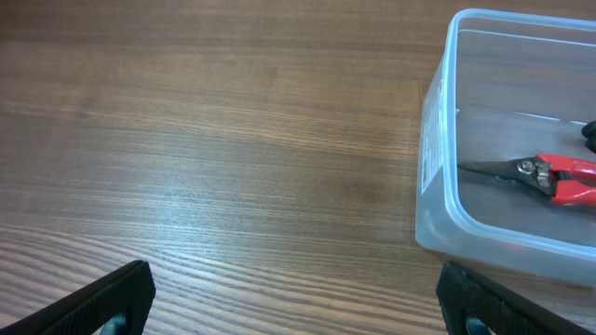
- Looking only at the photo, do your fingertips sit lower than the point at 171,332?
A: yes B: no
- B
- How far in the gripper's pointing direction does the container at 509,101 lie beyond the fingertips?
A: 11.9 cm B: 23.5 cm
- B
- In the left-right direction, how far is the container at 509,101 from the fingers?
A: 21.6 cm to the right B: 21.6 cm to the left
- A
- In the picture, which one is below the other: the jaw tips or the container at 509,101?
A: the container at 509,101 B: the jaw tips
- B
